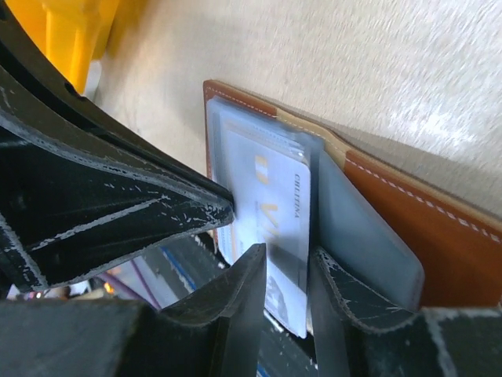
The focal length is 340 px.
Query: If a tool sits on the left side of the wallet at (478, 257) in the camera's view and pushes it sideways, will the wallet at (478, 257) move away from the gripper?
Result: yes
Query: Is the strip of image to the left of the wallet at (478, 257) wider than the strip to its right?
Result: yes
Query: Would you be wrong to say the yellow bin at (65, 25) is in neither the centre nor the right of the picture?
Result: no
